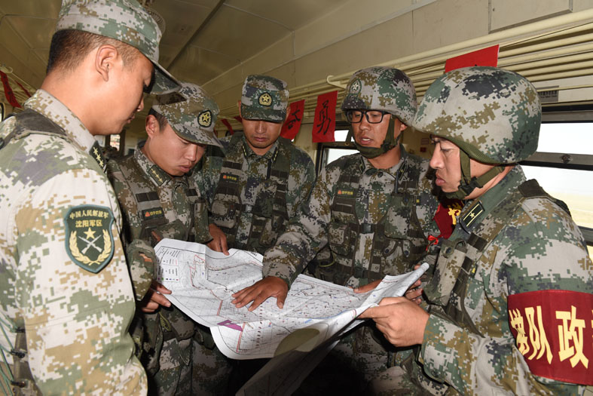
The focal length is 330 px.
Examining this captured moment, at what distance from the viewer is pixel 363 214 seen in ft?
6.12

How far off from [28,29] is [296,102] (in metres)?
3.86

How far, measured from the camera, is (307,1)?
3166 mm

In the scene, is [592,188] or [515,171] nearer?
[515,171]

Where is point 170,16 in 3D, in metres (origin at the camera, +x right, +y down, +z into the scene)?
(-1.43, -2.06, 3.76)

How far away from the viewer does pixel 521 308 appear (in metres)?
0.88

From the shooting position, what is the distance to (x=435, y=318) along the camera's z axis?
43.3 inches

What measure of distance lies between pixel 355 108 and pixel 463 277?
3.74 ft

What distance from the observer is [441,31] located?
2207 mm

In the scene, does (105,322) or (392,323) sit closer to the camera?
(105,322)

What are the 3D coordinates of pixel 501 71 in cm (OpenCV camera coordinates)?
(71, -44, 114)

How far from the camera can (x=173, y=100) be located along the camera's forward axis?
1.71 meters

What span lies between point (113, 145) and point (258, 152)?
9.28 metres

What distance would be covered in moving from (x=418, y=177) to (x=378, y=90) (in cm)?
53

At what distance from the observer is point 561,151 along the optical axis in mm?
1795

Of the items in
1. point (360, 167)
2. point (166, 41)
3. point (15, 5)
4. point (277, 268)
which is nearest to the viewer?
point (277, 268)

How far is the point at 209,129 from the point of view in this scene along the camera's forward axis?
177 cm

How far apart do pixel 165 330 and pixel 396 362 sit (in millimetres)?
1074

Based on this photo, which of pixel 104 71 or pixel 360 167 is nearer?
pixel 104 71

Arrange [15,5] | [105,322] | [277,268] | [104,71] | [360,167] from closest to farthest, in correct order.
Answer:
[105,322]
[104,71]
[277,268]
[360,167]
[15,5]

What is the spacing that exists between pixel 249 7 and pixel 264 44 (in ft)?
3.69

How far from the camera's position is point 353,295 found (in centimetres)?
131

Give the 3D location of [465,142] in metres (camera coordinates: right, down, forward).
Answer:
(0.57, -0.19, 1.11)
